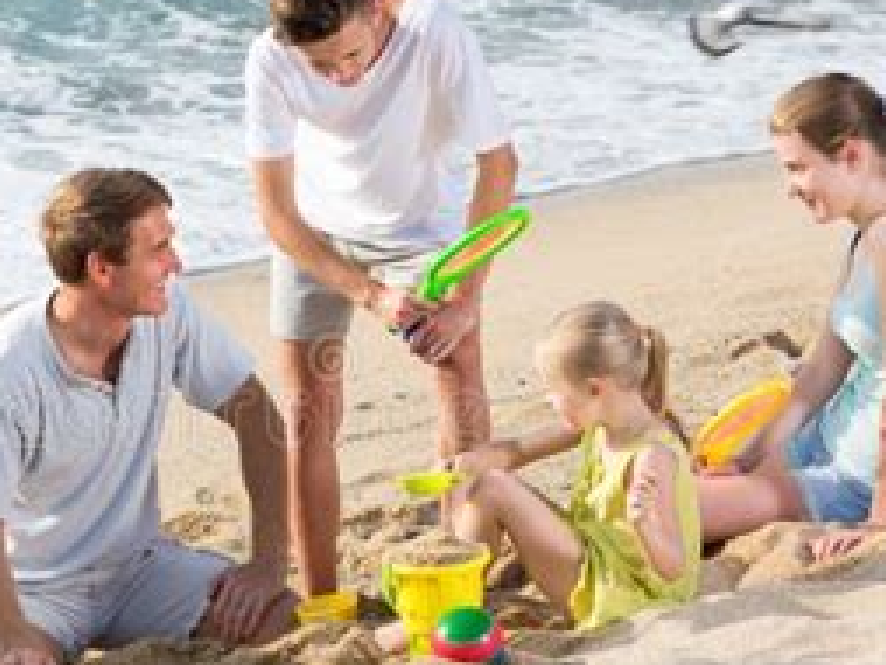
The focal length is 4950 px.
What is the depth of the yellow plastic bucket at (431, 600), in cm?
951.7
